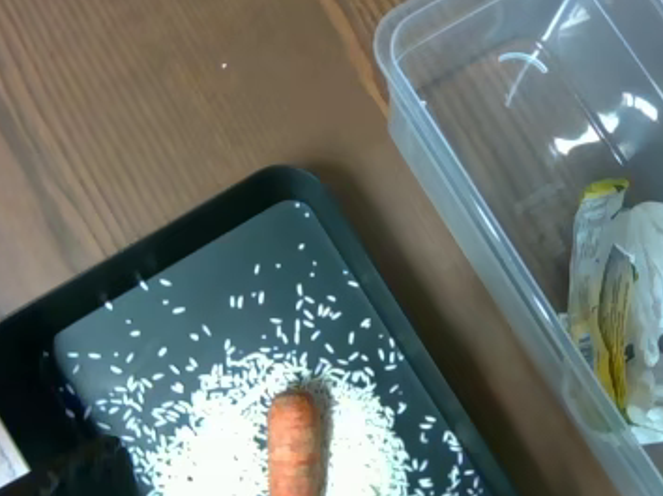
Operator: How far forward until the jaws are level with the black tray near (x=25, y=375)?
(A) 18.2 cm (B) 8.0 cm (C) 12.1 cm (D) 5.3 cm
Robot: A
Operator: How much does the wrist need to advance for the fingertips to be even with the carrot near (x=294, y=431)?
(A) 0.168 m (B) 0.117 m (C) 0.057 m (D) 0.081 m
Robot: A
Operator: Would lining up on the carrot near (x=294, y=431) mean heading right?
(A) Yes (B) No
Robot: B
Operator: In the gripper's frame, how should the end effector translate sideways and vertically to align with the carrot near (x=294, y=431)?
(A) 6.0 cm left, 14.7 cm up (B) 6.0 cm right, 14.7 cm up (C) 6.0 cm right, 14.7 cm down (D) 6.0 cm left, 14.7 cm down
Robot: D
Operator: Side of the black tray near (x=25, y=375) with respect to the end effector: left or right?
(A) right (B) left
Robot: B
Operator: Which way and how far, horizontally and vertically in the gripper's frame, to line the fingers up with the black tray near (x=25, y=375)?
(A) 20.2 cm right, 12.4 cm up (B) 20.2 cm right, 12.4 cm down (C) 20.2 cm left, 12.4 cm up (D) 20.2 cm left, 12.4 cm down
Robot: D
